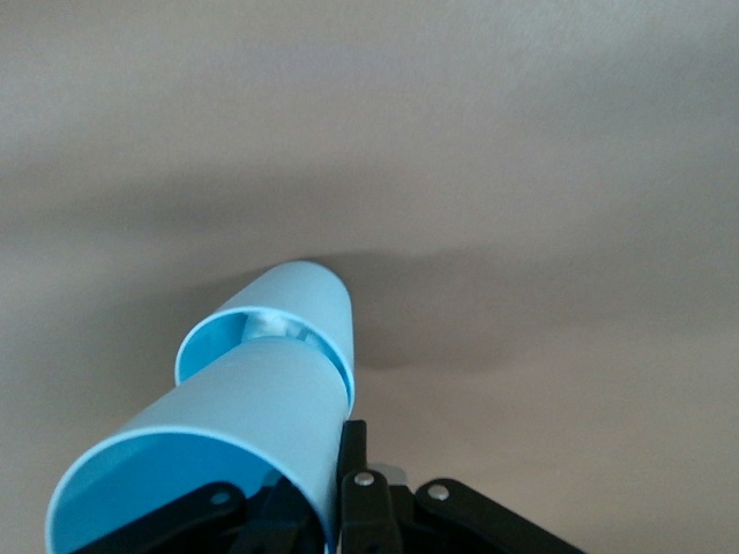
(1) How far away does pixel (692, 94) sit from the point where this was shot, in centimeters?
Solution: 20.5 cm
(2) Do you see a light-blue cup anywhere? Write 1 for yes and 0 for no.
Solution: 1
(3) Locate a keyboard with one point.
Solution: keyboard not found
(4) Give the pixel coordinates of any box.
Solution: no box in view
